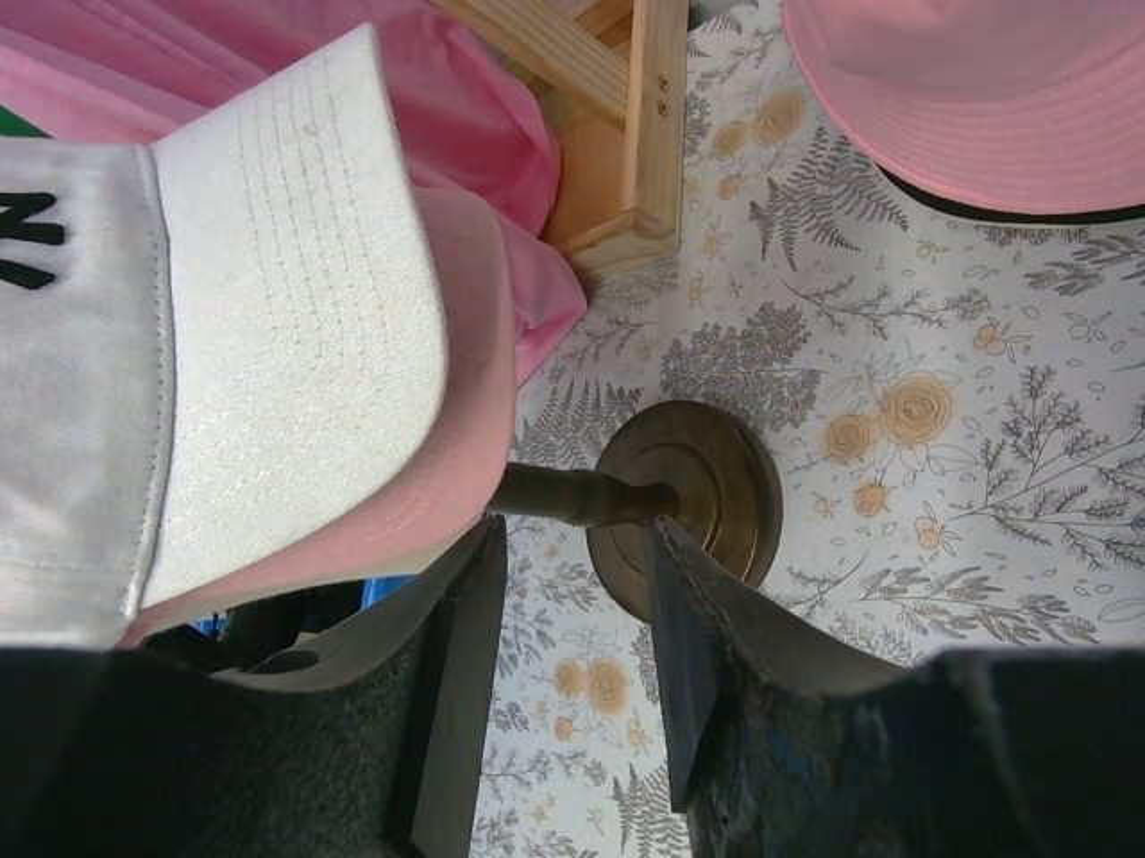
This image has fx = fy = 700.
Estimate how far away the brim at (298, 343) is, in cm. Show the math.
True size ~ 13.4 cm
Edge pixels: (294, 541), (304, 59)
Size in pixels = sqrt((304 - 294)**2 + (541 - 59)**2) = 482 px
Depth = focal length * true size / size in pixels = 700 * 13.4 / 482 = 19.5 cm
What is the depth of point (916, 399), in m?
0.390
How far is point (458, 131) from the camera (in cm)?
59.8
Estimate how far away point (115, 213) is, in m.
0.186
